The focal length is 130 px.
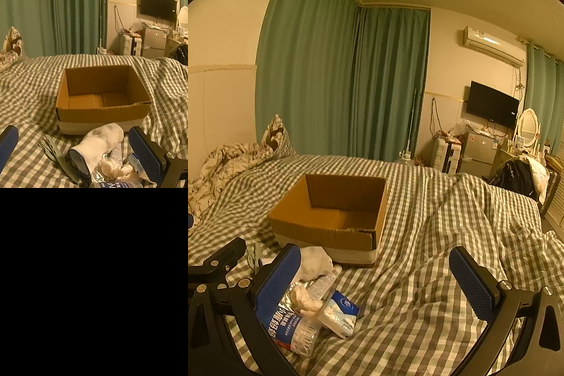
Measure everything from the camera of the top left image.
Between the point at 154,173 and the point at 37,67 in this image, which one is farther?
the point at 37,67

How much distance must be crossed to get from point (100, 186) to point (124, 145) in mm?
152

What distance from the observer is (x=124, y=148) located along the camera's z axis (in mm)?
310

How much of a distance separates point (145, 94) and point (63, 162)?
0.24 metres

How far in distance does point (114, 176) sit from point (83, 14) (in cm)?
232.3

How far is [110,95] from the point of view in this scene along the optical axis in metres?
0.48

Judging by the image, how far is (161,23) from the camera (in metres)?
1.98

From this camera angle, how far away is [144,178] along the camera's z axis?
0.20 meters

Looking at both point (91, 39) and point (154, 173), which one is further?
point (91, 39)

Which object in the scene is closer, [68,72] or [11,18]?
[68,72]

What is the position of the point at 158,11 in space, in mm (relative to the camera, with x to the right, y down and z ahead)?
(1200, -1400, 1838)

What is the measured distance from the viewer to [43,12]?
1.52 m

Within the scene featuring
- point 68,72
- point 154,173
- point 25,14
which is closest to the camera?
point 154,173

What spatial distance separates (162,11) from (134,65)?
2040 millimetres

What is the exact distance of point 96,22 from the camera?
2101 mm

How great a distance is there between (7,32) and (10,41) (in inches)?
17.94

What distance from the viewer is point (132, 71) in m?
0.41

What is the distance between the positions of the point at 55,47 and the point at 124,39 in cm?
120.8

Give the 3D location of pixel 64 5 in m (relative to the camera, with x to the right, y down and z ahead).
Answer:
(-0.450, -1.512, 1.894)

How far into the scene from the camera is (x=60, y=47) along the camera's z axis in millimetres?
2276

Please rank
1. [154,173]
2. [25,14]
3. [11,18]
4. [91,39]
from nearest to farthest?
[154,173] < [11,18] < [25,14] < [91,39]

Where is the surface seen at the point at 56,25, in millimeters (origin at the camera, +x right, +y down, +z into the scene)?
(-610, -1167, 2033)

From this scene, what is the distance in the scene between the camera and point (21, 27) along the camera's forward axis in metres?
1.04
